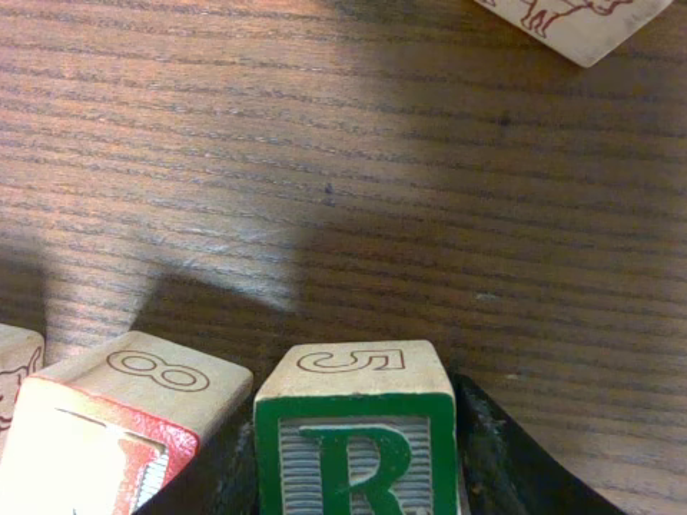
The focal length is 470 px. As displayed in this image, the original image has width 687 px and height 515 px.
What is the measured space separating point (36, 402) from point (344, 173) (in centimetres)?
6.6

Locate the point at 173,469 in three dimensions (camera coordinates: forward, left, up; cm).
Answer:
(7.2, 2.6, -3.3)

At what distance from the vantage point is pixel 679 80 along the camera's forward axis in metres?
0.089

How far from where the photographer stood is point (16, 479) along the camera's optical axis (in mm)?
74

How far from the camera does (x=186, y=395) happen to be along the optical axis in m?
0.081

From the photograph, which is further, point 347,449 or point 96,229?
point 96,229

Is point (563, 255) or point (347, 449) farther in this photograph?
point (563, 255)

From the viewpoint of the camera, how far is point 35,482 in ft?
0.242

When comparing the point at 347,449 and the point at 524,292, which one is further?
the point at 524,292

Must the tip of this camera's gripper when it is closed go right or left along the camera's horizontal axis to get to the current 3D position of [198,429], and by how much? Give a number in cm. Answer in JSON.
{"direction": "left", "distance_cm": 2.5}

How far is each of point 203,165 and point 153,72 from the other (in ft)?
0.073

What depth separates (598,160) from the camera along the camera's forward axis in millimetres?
91

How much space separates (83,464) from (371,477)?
1.77 inches

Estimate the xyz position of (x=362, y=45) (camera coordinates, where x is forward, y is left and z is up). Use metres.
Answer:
(0.094, -0.004, 0.043)

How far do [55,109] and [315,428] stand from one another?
0.087m

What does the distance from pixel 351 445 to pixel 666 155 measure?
82 mm

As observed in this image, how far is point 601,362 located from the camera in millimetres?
94

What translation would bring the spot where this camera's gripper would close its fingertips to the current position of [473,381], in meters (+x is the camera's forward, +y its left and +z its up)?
(0.001, -0.025, 0.009)

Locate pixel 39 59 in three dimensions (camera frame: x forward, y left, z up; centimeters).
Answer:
(10.0, 6.5, 4.3)

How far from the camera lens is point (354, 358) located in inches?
3.40

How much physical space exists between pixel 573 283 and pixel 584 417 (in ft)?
0.092

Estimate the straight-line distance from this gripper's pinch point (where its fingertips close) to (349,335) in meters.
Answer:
0.018

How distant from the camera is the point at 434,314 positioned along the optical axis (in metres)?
0.096

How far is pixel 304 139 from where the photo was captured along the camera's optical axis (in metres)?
0.096
